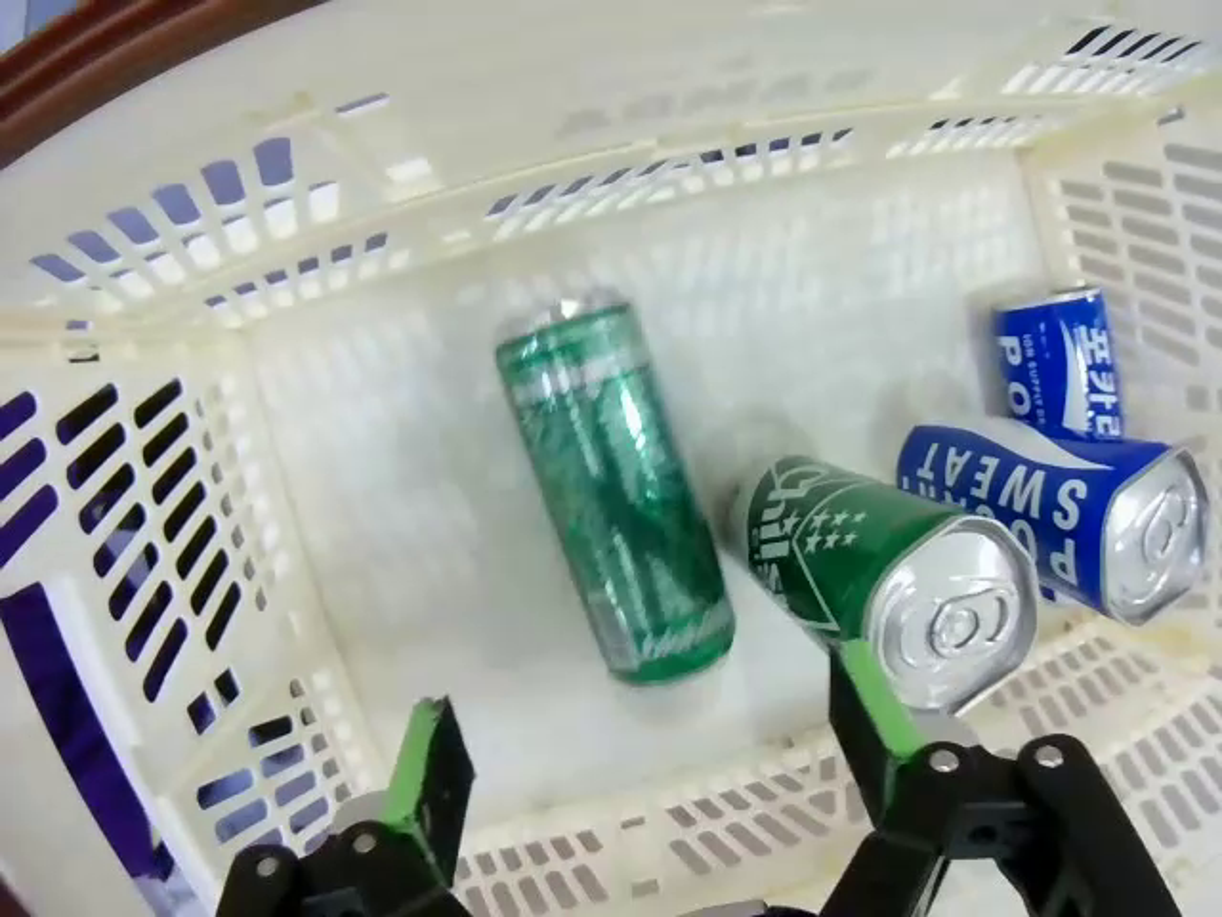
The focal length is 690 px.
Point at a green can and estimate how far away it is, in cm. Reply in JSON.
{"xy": [888, 568], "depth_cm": 16.2}
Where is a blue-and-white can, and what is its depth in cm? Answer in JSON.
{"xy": [1054, 339], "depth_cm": 22.9}
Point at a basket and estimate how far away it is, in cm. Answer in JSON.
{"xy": [273, 514], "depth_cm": 24.8}
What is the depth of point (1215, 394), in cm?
19.0
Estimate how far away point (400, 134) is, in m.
0.115
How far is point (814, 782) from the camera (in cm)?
26.6
